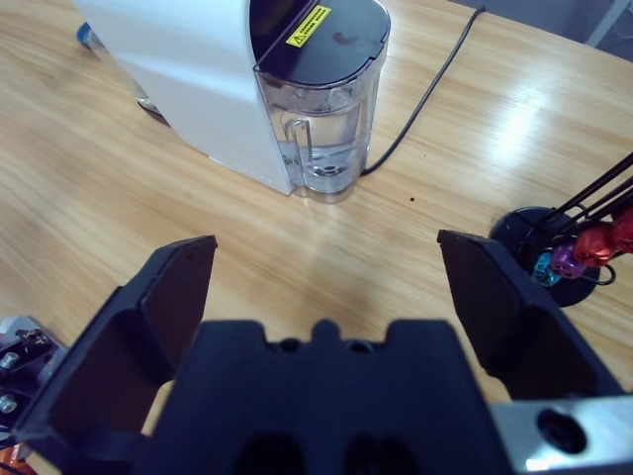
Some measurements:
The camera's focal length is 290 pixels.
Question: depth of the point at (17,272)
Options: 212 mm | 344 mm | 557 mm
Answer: 344 mm

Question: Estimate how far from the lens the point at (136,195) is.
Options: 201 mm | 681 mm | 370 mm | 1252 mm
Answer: 370 mm

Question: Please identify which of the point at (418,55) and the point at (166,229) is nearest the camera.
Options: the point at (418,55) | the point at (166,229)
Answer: the point at (166,229)

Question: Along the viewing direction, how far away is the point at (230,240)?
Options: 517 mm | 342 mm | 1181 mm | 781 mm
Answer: 342 mm

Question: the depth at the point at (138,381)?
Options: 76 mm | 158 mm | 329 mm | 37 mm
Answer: 76 mm

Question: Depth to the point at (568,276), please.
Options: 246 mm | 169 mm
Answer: 246 mm

